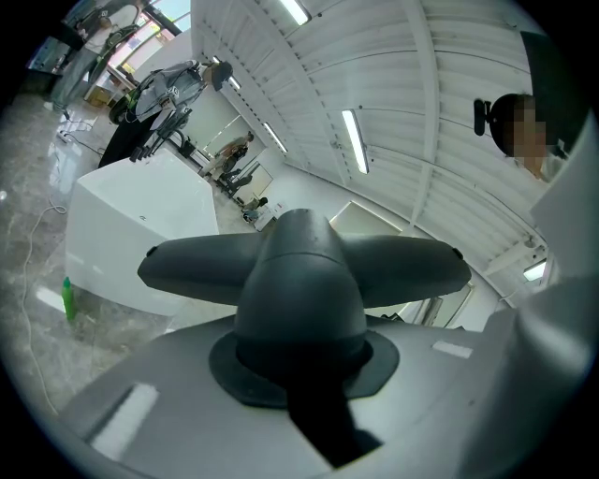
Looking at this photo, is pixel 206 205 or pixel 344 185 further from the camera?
pixel 344 185

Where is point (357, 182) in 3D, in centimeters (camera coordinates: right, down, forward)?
(153.3, -144.1, 338.2)

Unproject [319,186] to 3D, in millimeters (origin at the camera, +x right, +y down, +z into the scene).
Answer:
(656, -1646, 4323)

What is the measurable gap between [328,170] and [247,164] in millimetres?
3203

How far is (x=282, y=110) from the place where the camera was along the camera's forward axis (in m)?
3.037

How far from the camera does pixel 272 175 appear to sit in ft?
17.012

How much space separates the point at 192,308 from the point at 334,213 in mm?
3559

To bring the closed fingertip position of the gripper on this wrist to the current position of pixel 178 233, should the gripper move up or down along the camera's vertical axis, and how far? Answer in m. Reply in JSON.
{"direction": "up", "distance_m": 0.076}

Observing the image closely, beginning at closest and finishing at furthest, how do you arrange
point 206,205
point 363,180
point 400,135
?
point 206,205 < point 400,135 < point 363,180

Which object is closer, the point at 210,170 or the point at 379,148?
the point at 379,148

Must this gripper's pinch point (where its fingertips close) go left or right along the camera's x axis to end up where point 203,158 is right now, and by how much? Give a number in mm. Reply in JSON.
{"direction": "left", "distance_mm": 3491}

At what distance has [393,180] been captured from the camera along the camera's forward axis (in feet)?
7.599

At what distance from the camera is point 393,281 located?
9.5 cm

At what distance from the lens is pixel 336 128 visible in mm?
2377

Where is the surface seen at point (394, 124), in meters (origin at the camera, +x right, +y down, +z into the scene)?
(1.312, -1.562, 1.408)

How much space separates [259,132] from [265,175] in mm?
1776

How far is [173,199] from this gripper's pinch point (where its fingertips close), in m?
1.031

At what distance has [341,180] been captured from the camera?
12.327 ft

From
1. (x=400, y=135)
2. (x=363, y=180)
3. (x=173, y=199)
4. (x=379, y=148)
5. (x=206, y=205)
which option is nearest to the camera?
(x=173, y=199)

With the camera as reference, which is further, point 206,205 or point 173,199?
point 206,205

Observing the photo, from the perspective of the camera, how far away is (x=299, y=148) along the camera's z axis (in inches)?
165.21

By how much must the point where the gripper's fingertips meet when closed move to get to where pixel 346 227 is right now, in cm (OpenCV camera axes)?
(118.8, -31.4, 332.0)

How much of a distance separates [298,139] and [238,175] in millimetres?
2703

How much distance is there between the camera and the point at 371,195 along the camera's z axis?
3182 millimetres

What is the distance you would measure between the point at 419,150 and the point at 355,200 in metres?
2.190

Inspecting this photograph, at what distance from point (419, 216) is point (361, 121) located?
2.100 m

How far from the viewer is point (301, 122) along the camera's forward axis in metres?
2.946
